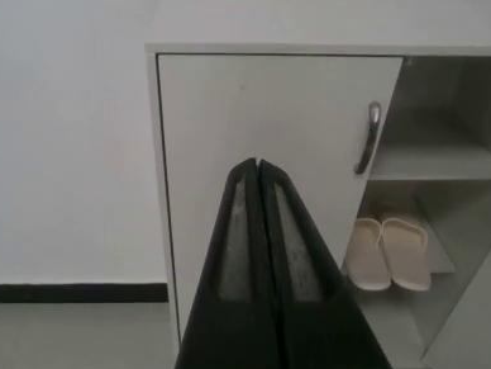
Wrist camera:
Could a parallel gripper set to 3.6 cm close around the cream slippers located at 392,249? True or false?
False.
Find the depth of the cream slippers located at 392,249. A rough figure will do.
68 cm.
